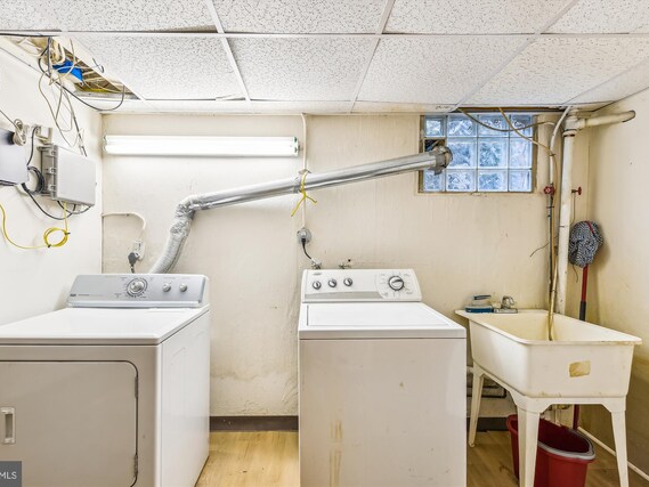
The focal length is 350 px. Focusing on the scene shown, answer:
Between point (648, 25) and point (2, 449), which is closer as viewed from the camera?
point (2, 449)

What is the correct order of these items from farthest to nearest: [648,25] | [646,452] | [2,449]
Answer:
[646,452] > [648,25] > [2,449]

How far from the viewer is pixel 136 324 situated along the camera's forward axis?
4.68 ft

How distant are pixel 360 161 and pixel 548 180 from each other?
124cm

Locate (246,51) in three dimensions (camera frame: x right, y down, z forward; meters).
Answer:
(-0.34, -0.85, 1.53)

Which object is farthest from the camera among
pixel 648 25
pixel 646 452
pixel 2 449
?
pixel 646 452

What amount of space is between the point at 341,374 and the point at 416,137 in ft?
5.36

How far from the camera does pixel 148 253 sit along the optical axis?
2254 mm

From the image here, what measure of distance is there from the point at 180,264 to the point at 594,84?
260 cm

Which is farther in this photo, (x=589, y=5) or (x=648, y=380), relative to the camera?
(x=648, y=380)

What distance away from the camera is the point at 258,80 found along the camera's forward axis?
1.80 m

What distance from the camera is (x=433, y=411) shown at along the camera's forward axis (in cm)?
142

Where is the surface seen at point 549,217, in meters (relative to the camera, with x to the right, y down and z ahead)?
(1.45, -0.17, 2.34)

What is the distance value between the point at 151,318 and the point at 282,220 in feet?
3.38

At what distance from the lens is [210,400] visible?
228 centimetres

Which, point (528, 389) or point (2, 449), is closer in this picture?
point (2, 449)

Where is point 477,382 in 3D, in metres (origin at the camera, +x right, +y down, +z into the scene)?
(0.91, 0.83, 2.13)

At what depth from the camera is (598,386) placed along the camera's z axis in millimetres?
1641

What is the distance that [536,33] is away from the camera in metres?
1.45

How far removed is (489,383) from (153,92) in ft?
8.90

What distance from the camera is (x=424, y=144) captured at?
240 centimetres

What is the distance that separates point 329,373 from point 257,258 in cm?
109

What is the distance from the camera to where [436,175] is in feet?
7.71
